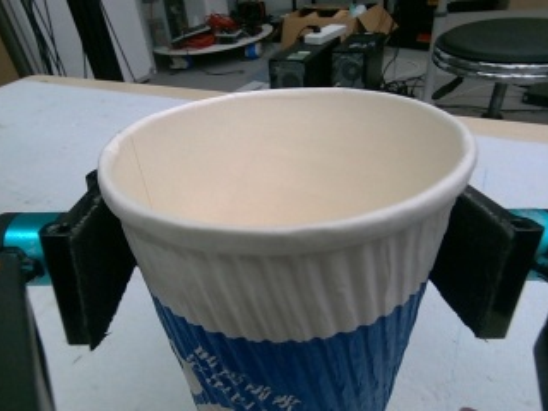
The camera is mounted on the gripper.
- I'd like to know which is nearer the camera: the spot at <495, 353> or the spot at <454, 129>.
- The spot at <454, 129>.
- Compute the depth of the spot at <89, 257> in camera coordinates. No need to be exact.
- 7 centimetres.
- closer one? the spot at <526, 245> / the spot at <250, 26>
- The spot at <526, 245>.
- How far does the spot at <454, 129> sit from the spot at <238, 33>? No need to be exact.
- 298 centimetres.
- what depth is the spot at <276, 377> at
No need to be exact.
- 7 centimetres.
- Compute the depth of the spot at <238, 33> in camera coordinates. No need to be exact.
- 276 centimetres.
